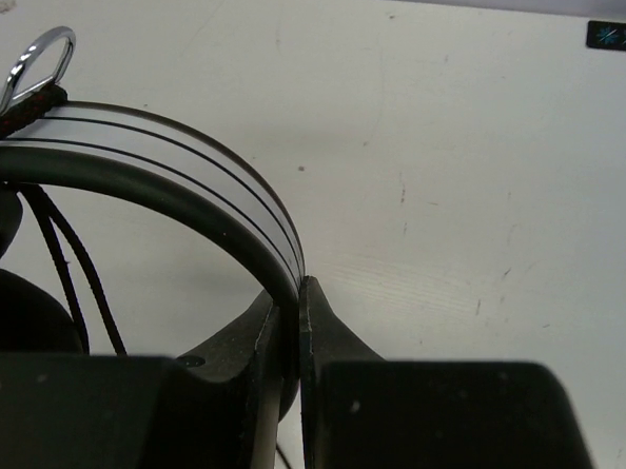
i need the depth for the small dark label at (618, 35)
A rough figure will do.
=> 44 cm
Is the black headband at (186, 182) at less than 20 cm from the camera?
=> yes
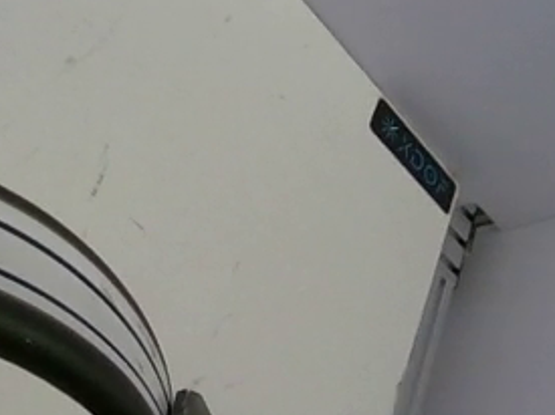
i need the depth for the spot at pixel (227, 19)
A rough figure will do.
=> 54 cm
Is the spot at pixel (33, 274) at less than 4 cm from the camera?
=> no
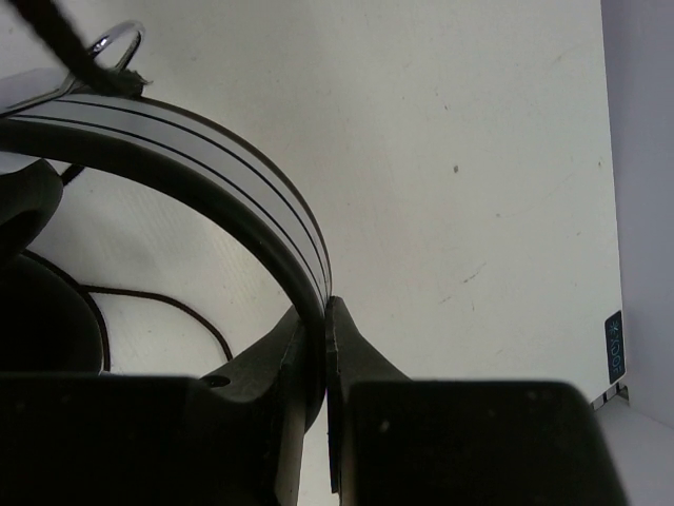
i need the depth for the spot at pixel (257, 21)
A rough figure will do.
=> 29 cm
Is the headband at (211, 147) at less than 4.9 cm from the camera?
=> no
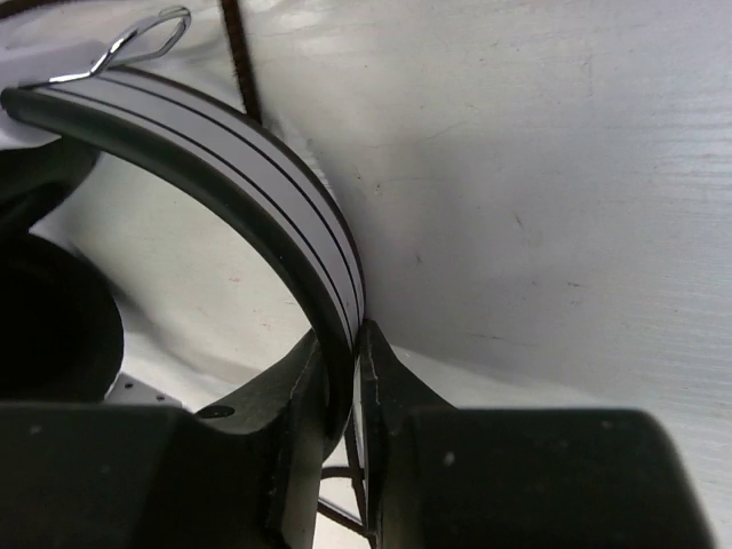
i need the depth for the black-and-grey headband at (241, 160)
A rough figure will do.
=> 10 cm
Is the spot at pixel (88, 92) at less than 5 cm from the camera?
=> no
